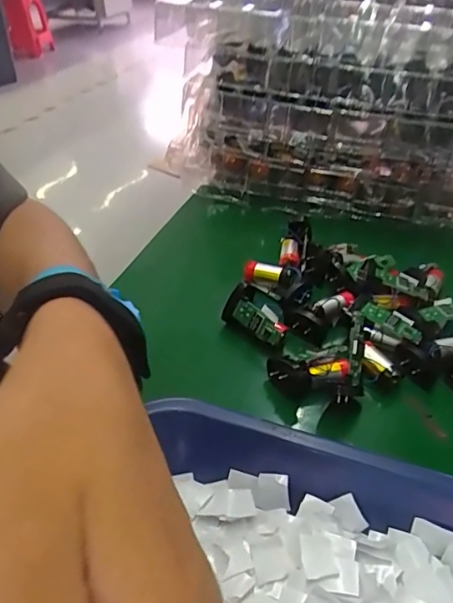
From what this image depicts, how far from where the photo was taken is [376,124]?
0.424 meters

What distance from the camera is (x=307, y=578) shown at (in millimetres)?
213

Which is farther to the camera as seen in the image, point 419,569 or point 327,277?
point 327,277

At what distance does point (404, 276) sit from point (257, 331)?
0.121 meters

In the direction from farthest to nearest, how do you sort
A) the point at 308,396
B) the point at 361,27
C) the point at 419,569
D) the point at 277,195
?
the point at 277,195 → the point at 361,27 → the point at 308,396 → the point at 419,569

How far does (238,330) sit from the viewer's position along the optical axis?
0.364 metres

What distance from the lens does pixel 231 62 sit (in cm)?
48.5

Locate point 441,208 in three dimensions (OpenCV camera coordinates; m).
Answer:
(0.198, -0.085, 0.474)

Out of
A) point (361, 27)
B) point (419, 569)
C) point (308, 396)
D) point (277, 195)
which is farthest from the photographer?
point (277, 195)

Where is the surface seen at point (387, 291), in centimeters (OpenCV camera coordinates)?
(11.7, -0.7, 37.3)

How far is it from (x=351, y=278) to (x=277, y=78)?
0.186m

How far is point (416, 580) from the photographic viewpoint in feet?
0.721

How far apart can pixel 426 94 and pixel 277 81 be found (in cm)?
13.1

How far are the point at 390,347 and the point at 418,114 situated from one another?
19.7 cm

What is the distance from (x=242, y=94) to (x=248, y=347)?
22.8 cm

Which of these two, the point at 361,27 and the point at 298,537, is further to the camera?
the point at 361,27

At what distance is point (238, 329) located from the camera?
36.4cm

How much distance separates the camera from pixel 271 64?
1.431ft

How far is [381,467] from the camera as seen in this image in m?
0.243

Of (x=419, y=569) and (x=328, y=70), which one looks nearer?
(x=419, y=569)

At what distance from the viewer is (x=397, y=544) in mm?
233

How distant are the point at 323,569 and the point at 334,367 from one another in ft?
0.442

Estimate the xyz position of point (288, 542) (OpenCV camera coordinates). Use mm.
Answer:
(28, 109, 228)
